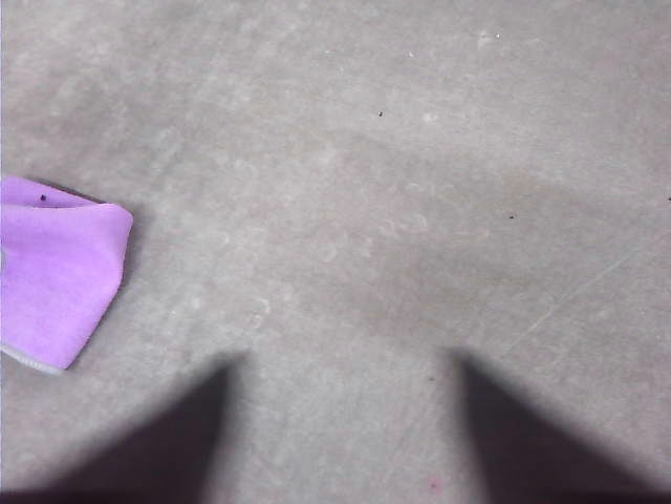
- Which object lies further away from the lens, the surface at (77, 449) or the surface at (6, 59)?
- the surface at (6, 59)
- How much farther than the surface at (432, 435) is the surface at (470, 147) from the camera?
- 6.8 cm
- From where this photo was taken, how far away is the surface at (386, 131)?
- 38.5 cm
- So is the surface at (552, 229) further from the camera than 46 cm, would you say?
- no
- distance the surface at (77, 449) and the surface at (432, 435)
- 23.8 cm
